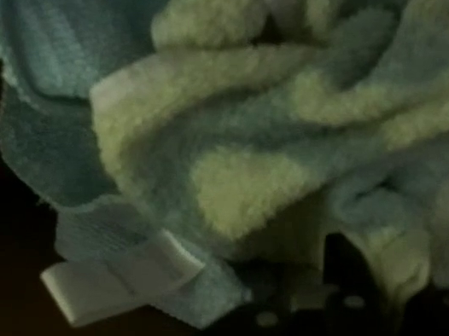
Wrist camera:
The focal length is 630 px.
**Quick check: width of the white tag (centimeters)?**
1.5 cm

**Work out how far the white tag at (100, 298) is from the soft printed cloth at (275, 66).
(A) 5.2 cm
(B) 3.6 cm
(C) 7.5 cm
(D) 10.7 cm**
C

**What's the camera depth reading for the white tag?
(A) 4.0 cm
(B) 32.4 cm
(C) 16.1 cm
(D) 8.0 cm**
C

**The white tag — real length?
(A) 2.4 cm
(B) 3.7 cm**
B

**Give the depth of the soft printed cloth at (275, 66) relative to the camera.
(A) 21.8 cm
(B) 8.1 cm
(C) 13.3 cm
(D) 4.9 cm**
C

